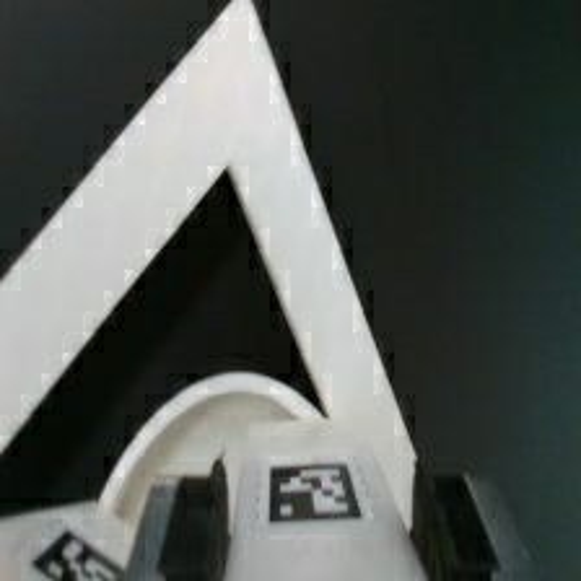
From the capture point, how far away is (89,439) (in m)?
0.148

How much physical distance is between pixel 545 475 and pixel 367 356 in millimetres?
121

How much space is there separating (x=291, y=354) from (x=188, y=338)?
1.58 inches

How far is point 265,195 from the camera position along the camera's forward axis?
0.126 metres

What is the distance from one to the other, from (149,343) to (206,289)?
0.023 metres

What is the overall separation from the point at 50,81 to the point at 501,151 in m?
0.174

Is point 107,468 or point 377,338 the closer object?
point 107,468

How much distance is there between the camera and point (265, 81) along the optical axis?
123 millimetres

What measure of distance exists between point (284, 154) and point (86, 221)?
0.058 meters

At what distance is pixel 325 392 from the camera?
0.446 ft

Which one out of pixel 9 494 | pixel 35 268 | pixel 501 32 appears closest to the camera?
pixel 35 268

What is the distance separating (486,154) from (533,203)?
28 mm

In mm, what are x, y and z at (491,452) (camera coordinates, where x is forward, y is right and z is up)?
(190, 91, -43)

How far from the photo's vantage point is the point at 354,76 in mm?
159

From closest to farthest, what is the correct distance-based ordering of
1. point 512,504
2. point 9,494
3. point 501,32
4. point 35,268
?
point 35,268 < point 9,494 < point 501,32 < point 512,504

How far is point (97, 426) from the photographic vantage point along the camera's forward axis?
149 mm

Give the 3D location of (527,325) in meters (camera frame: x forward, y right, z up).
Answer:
(0.188, 0.107, -0.010)

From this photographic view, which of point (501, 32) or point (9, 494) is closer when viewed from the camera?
point (9, 494)

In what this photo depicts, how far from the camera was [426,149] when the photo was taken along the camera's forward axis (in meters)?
0.168

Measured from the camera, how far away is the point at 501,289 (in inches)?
7.21

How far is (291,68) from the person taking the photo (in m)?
0.153

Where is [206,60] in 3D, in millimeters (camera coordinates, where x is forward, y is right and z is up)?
(120, -26, 37)

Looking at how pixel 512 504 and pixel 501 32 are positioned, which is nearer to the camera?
pixel 501 32
